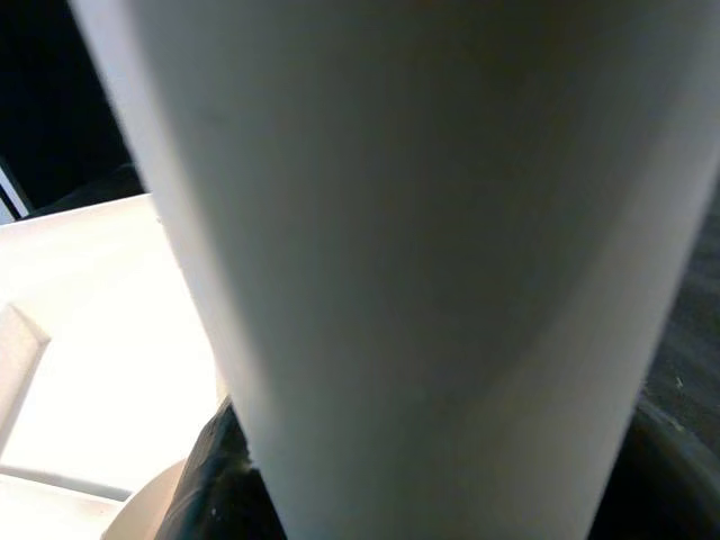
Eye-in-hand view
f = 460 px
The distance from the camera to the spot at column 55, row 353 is 12.8 inches.
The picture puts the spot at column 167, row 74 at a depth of 1.7 inches.
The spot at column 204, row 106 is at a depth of 1.7 inches.
